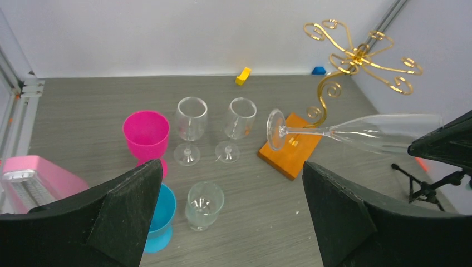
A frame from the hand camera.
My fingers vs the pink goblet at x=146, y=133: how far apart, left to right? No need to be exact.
The left/right displacement of the pink goblet at x=146, y=133 relative to the tool tip is 183 millimetres to the left.

